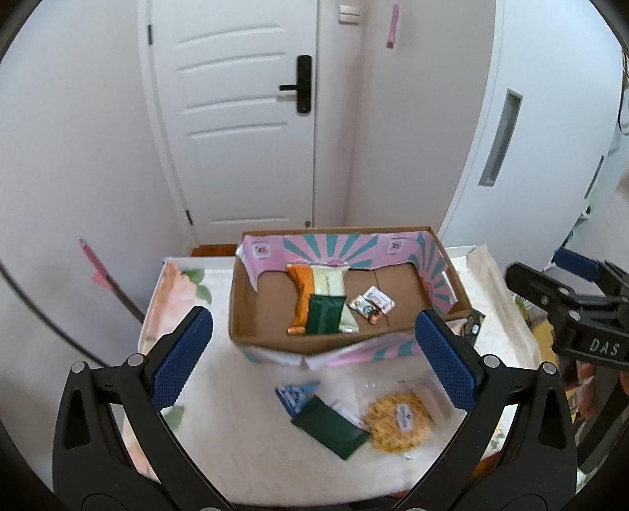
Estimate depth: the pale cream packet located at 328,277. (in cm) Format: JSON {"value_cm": 36.5}
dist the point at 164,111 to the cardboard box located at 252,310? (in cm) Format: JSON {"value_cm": 108.2}
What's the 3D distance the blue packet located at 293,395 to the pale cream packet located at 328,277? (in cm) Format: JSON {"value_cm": 18.2}
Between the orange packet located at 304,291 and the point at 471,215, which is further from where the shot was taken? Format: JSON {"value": "point at 471,215"}
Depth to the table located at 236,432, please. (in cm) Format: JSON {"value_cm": 23.4}
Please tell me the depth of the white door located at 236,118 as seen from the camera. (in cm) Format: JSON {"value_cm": 96.6}
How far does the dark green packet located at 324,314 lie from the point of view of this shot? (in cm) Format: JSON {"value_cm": 32.4}
